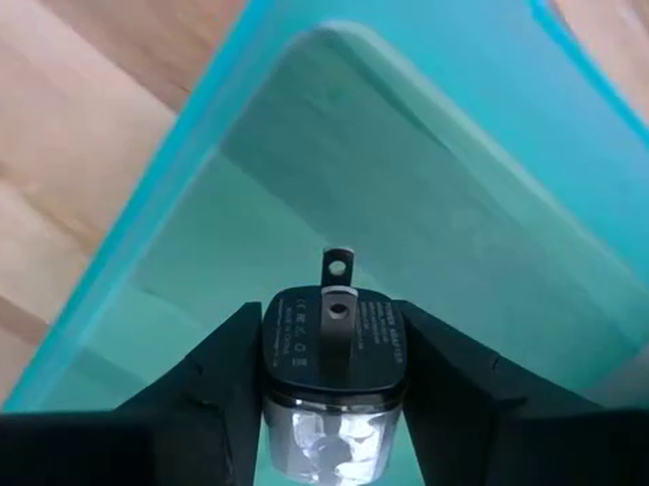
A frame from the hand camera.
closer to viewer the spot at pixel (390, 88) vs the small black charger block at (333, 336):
small black charger block at (333, 336)
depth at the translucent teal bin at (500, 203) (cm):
13.9
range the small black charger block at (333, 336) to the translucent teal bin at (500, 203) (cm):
8.3
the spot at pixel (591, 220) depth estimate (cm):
14.4
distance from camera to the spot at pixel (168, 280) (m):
0.142
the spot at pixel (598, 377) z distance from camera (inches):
6.9
